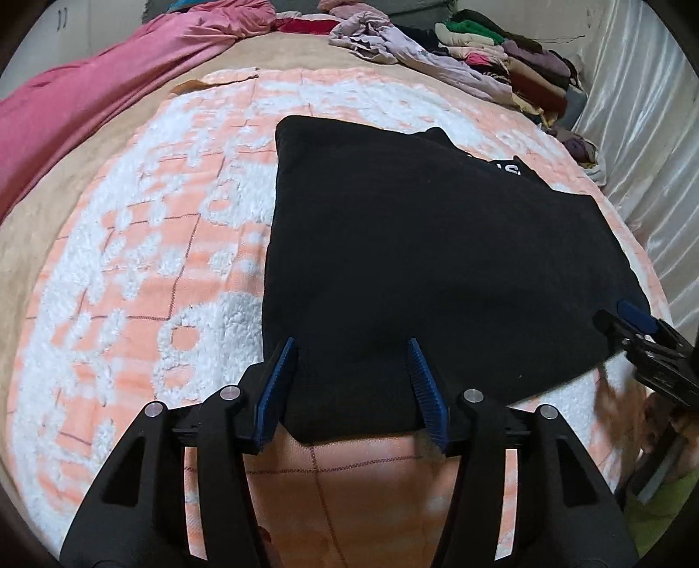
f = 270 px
The distance from the camera to the spot at pixel x=223, y=312 is 124 millimeters.
Of the spot at pixel x=384, y=199 and the spot at pixel x=265, y=343, the one in front from the camera's view is the spot at pixel x=265, y=343.
Relative to the camera, the spot at pixel x=376, y=474 sits at a depth of 94 millimeters.
The camera's distance to the spot at pixel x=278, y=188 comes out to 159 millimeters.
As far as I can tell, the spot at pixel x=487, y=211 is 173 millimeters from the camera.
The spot at pixel x=146, y=220 is at a depth of 149 millimeters.
